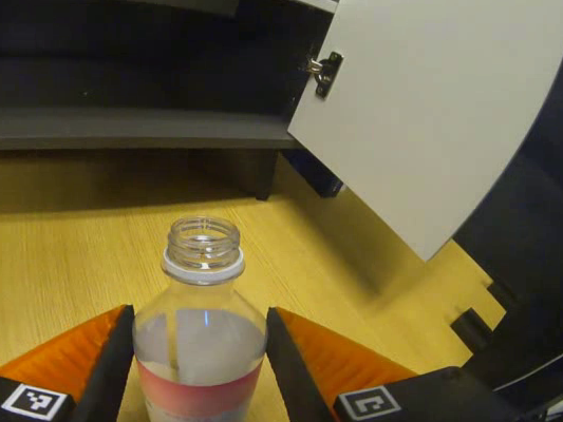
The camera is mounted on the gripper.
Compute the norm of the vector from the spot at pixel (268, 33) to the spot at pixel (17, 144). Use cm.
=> 36.1 cm
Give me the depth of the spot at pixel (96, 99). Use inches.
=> 12.0 in
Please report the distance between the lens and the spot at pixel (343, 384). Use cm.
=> 9.3 cm
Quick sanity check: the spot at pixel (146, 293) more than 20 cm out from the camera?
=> Yes
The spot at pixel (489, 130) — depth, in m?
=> 0.210 m
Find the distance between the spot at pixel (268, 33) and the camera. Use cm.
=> 40.9 cm
